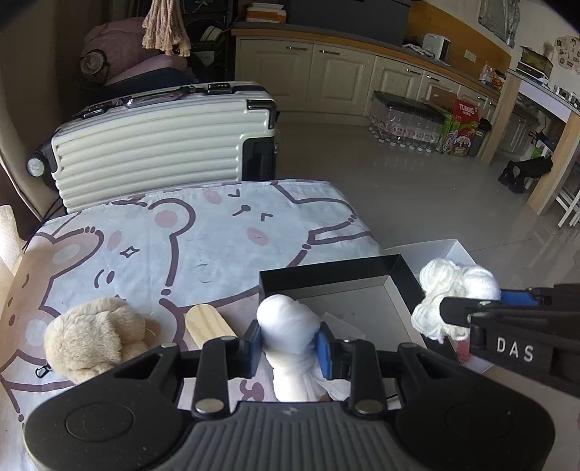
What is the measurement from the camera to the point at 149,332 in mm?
314

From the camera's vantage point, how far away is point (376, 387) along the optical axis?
0.07 m

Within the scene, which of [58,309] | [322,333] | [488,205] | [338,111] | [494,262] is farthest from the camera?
[338,111]

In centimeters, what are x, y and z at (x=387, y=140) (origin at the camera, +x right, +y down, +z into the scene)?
(51.1, -64.9, 123.7)

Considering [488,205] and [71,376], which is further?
[488,205]

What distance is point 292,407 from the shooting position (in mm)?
61

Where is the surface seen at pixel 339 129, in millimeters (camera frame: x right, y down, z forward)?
(267, -720, 1299)

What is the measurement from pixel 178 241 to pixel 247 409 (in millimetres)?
413

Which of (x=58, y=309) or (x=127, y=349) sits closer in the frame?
(x=127, y=349)

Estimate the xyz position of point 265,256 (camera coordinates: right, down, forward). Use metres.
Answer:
(-0.037, -0.013, 0.421)

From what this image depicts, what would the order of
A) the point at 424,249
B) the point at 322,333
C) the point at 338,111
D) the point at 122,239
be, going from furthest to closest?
the point at 338,111 → the point at 424,249 → the point at 122,239 → the point at 322,333

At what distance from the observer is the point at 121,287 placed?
0.35 metres

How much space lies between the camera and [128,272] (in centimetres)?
37.2

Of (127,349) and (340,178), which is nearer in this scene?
(127,349)

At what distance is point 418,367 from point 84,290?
1.484 ft

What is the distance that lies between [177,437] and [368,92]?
5.232ft

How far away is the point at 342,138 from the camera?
1221mm

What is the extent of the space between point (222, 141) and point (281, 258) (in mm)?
259

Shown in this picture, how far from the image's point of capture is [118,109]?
39.0 centimetres

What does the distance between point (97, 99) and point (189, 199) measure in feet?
1.46

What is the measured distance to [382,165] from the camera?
1084 millimetres

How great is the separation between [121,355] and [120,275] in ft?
0.53

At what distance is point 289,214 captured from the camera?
1.623 ft
